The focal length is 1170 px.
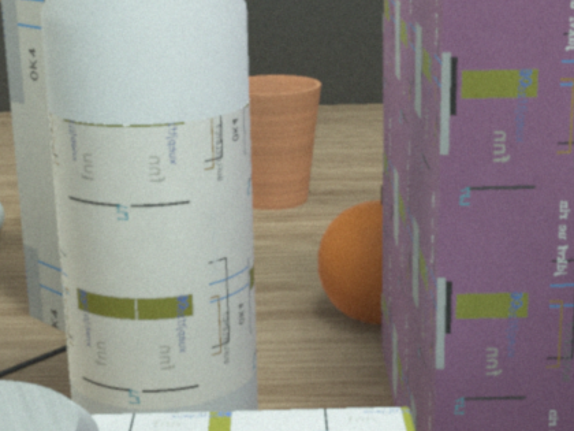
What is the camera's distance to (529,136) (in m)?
0.358

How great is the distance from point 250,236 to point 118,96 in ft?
0.269

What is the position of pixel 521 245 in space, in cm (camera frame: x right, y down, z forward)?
(7.4, 0.9, 36.8)

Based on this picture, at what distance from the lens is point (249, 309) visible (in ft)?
1.507

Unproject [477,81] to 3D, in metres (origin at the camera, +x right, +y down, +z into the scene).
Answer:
(0.057, -0.040, 0.352)

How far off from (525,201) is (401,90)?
0.118 meters

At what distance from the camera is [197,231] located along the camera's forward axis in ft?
1.403

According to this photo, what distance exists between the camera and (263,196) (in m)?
0.819

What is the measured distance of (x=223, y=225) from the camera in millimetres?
435

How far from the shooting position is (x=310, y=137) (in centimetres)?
81.8

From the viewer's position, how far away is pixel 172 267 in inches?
16.83

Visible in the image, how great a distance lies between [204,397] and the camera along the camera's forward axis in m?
0.447
